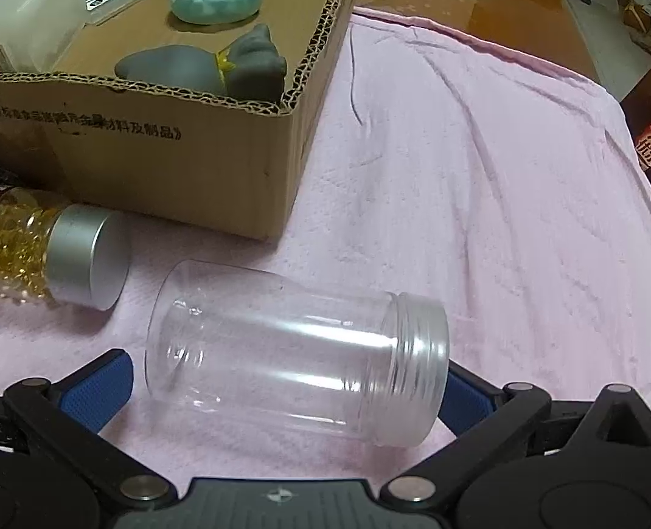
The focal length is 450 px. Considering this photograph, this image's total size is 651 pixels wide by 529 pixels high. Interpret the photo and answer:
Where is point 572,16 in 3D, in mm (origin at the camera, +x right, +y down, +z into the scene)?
(286, -273, 398)

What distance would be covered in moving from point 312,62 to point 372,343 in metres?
0.099

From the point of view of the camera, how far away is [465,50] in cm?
30.0

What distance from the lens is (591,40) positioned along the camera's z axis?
2.050m

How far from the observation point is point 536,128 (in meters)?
0.265

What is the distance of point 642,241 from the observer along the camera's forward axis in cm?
23.3

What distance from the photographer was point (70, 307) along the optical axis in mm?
172

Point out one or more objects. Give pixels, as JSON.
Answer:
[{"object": "clear empty plastic jar", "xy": [298, 361]}]

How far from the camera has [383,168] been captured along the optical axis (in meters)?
0.229

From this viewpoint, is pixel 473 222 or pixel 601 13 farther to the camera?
pixel 601 13

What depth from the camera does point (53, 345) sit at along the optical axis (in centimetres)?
16.3

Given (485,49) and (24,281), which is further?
(485,49)

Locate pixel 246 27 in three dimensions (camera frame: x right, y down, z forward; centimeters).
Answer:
(-4.8, -15.1, 25.8)

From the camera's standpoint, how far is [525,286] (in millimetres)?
204

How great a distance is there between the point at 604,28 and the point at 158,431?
3.185 meters

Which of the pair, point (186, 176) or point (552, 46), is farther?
point (552, 46)

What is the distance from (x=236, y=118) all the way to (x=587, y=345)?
0.616 feet

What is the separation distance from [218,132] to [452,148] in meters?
0.151
